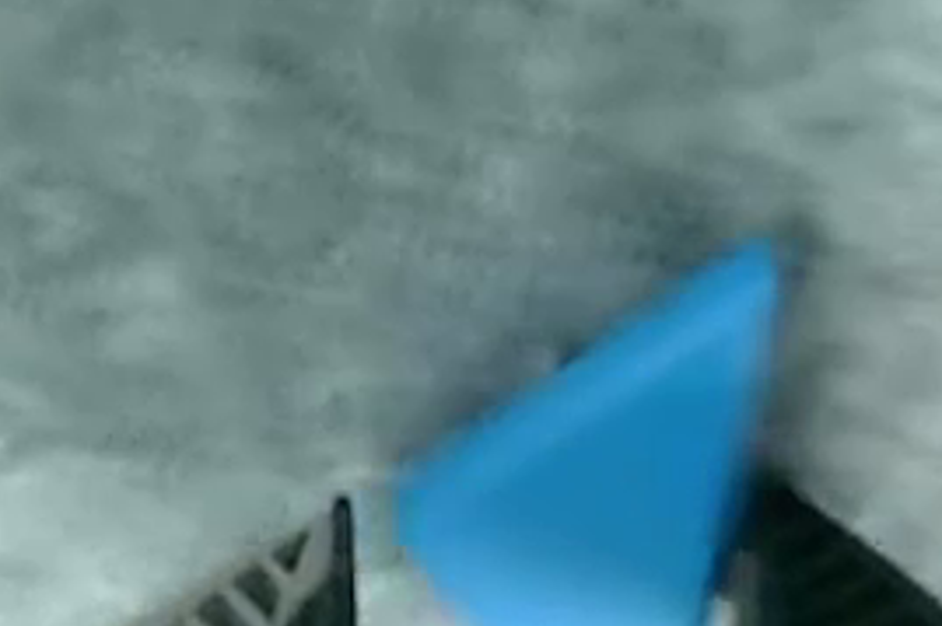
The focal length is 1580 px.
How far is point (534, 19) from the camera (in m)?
0.111
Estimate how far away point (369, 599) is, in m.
0.133
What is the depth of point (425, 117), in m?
0.114
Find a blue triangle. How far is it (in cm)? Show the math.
Location: (565, 522)
Edges: (407, 476), (723, 542)
Apparent size = √((723 − 407)² + (542 − 476)²) = 323 px
True size ≈ 2.4 cm
Depth = focal length × true size ÷ apparent size = 1580 × 2.4 ÷ 323 = 11.7 cm
